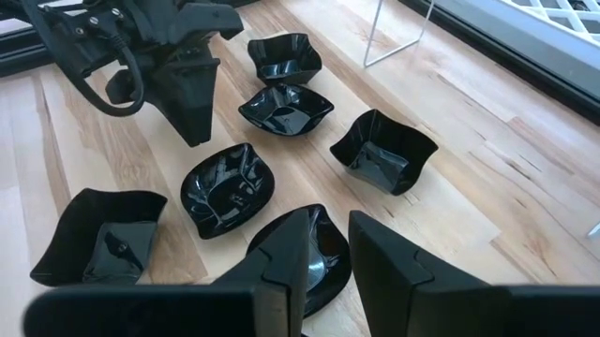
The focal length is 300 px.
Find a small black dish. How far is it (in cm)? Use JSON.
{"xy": [228, 186], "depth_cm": 29.5}
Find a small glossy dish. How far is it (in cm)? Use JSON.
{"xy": [286, 59], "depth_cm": 41.0}
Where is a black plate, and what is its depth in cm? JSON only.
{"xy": [98, 249], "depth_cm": 25.2}
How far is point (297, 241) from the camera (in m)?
0.078
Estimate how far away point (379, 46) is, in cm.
45.8
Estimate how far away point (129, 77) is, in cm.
29.0
